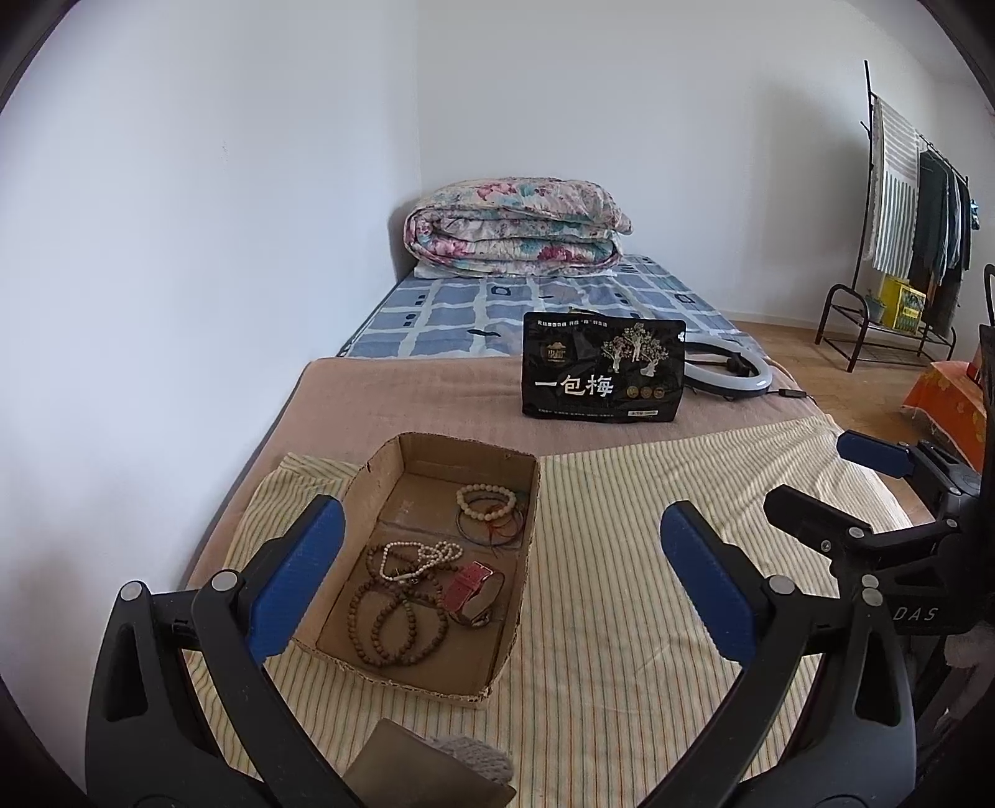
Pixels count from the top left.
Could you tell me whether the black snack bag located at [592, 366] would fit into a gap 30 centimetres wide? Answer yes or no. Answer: yes
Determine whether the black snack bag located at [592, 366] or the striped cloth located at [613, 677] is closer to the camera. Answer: striped cloth
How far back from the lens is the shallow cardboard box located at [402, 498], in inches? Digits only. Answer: 16.1
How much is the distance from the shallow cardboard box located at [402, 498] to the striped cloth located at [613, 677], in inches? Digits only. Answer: 11.3
